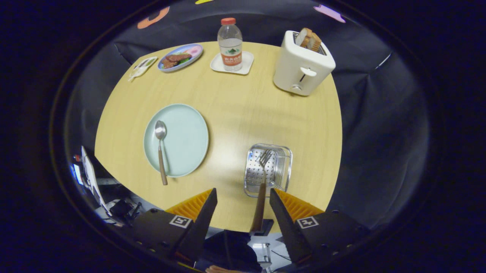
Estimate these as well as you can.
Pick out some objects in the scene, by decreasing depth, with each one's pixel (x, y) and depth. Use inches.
- small white tray: [216, 65], 13.3 in
- brown meat: [167, 64], 12.3 in
- metal wire basket: [278, 168], 11.3 in
- light green plate: [185, 143], 11.2 in
- white toaster: [299, 70], 8.5 in

